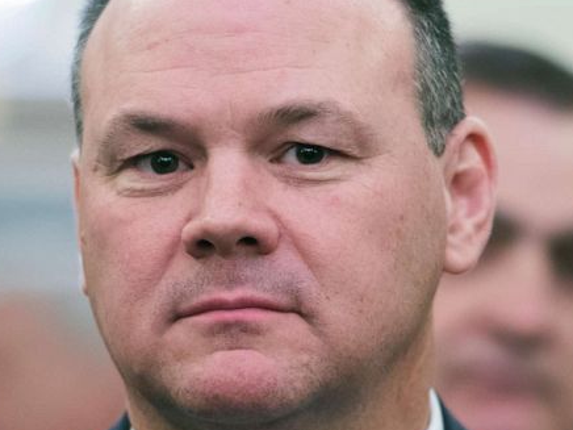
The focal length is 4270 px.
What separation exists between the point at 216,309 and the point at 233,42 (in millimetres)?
380

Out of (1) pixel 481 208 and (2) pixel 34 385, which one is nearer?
(1) pixel 481 208

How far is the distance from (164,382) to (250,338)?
0.45 feet

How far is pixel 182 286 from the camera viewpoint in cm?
552

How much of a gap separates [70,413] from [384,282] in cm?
456

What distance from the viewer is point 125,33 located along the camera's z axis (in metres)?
5.85

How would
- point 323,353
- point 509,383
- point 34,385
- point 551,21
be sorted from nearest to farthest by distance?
point 323,353 → point 509,383 → point 34,385 → point 551,21

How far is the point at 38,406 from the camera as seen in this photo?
1022 centimetres

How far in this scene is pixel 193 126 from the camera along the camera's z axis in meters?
5.60

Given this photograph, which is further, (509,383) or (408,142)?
(509,383)

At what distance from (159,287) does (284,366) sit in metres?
0.20

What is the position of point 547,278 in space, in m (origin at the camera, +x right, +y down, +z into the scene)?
(0.50, 0.12, 8.23)

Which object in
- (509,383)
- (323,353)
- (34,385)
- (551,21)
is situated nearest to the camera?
(323,353)

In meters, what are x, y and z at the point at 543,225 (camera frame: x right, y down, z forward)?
(0.49, 0.02, 8.21)

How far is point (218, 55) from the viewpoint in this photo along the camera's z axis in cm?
564

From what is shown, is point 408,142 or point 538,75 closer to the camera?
point 408,142

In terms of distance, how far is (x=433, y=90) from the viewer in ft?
19.8

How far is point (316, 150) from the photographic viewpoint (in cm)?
568

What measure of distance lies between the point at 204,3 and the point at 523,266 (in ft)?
8.32

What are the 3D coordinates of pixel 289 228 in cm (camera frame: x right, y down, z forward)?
(0, 2, 555)

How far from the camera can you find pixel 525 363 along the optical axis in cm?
814

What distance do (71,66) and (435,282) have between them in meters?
0.69

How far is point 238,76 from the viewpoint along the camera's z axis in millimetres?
5608
